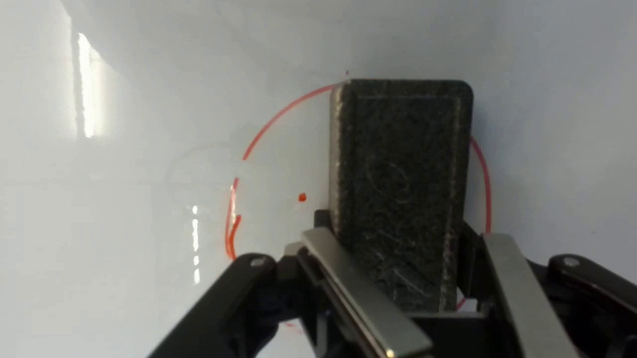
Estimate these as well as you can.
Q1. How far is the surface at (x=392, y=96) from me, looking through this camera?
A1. 12.9 centimetres.

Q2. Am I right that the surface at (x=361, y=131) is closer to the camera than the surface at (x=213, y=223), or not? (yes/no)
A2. Yes.

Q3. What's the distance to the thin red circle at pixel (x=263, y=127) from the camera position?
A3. 16.3 centimetres.

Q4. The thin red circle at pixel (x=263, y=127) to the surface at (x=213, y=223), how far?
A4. 5.0 centimetres.

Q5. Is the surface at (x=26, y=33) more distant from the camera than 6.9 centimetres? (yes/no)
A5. Yes.

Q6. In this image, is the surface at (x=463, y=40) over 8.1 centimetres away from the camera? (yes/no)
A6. Yes.

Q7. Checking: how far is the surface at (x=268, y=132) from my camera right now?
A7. 16.4 centimetres.

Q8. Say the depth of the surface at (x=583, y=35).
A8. 16.4 centimetres.

